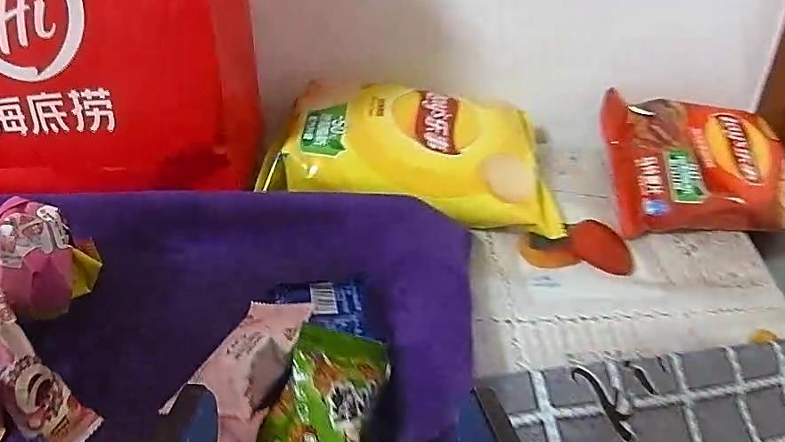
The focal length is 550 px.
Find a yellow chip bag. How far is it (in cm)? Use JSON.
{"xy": [453, 152], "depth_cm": 33.2}
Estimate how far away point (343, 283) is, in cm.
28.8
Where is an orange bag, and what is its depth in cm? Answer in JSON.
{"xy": [690, 165], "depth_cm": 33.2}
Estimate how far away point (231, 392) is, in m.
0.22
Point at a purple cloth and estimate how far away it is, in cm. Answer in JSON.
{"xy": [185, 257], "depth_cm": 30.9}
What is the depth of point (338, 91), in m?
0.36
